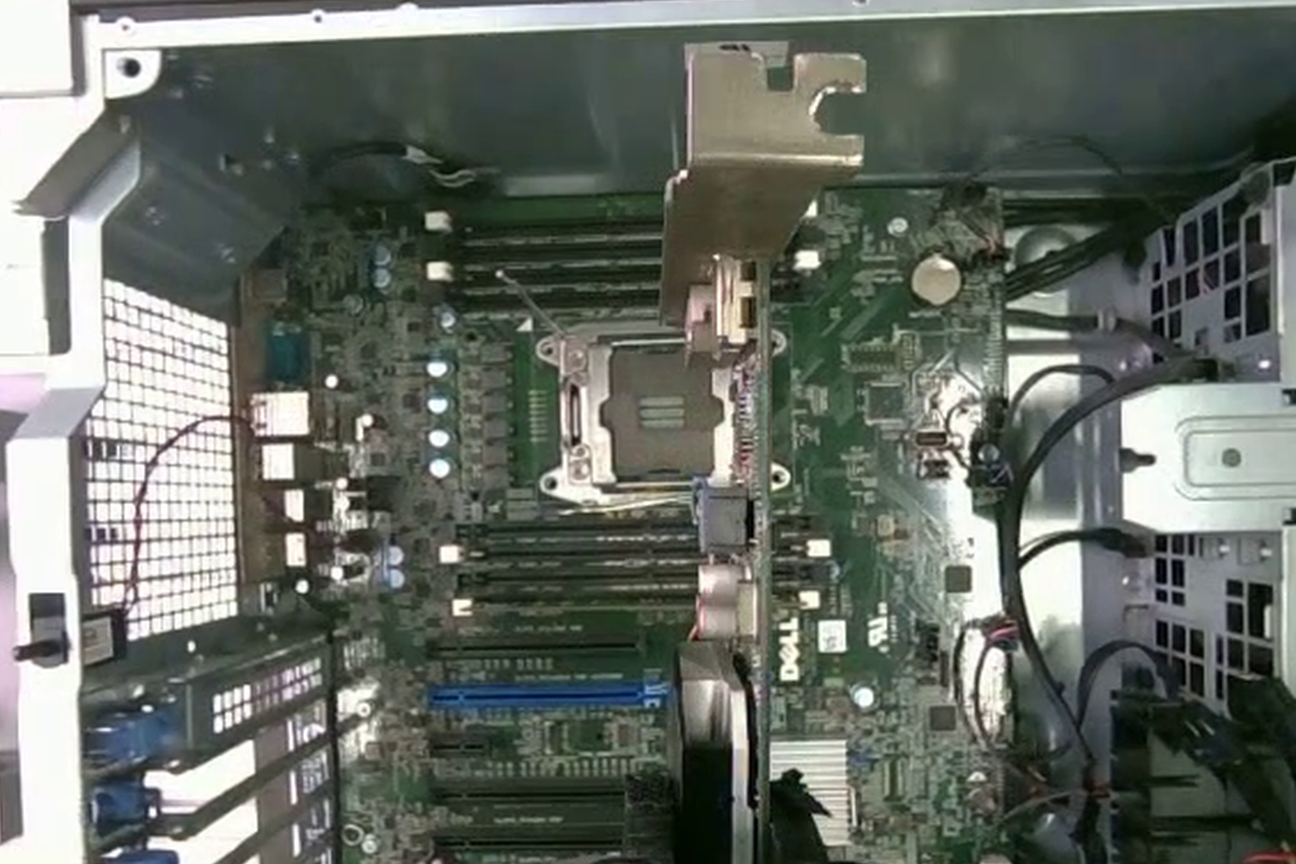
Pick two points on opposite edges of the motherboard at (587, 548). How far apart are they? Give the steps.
Actual size ~ 28.8 cm
Edge pixels: (287, 554), (991, 541)
Size in pixels = sqrt((991 - 287)**2 + (554 - 541)**2) = 704 px
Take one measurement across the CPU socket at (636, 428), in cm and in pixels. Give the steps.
Actual size ~ 6.9 cm
Edge pixels: (635, 324), (638, 492)
Size in pixels = sqrt((638 - 635)**2 + (492 - 324)**2) = 168 px
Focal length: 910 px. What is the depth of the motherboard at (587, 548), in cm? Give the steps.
Distance from the camera = focal length * actual size / size in pixels = 910 * 28.8 / 704 = 37.2 cm
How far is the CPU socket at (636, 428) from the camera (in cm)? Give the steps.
Distance from the camera = focal length * actual size / size in pixels = 910 * 6.9 / 168 = 37.4 cm
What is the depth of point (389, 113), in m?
0.287
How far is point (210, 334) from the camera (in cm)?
32.9
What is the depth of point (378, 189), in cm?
36.0
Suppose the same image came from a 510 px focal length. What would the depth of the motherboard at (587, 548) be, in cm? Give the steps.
Distance from the camera = focal length * actual size / size in pixels = 510 * 28.8 / 704 = 20.9 cm
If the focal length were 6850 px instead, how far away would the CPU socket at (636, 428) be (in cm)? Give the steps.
Distance from the camera = focal length * actual size / size in pixels = 6850 * 6.9 / 168 = 281.3 cm
